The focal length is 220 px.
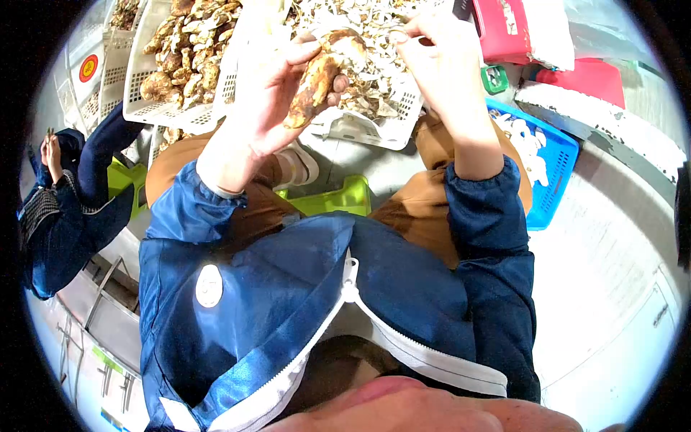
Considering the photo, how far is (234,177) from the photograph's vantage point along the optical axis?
0.200 metres

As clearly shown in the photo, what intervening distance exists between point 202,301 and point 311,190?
768 mm

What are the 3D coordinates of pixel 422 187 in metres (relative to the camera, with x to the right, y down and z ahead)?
(0.118, -0.054, 0.394)

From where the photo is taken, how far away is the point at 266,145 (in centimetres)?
19.8

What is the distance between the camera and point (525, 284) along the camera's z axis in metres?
0.206

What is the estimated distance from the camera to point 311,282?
132mm

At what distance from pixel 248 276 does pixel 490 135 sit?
0.792 feet

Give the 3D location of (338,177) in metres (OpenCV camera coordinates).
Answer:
(-0.074, -0.150, 0.817)

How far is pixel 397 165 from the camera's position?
2.594 feet

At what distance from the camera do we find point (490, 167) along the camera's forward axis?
0.196m

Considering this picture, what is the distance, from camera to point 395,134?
399 millimetres

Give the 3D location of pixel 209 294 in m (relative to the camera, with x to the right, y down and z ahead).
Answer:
(-0.103, 0.053, 0.121)

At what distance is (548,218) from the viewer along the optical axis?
694 mm

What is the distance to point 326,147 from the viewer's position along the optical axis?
2.413 feet

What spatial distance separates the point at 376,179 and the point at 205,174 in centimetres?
69.0
